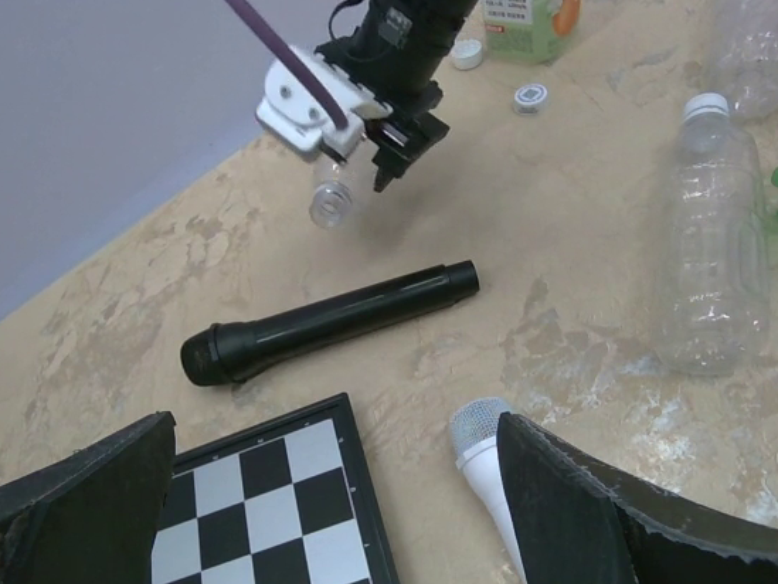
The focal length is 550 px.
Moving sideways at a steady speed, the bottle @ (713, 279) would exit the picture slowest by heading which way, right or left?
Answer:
left
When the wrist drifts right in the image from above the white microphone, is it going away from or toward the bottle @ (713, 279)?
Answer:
toward
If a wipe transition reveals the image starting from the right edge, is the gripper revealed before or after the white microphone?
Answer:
after
